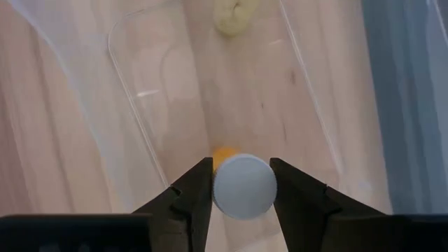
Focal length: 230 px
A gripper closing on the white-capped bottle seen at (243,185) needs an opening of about 2.6 centimetres.
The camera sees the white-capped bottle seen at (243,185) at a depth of 9.0 centimetres.
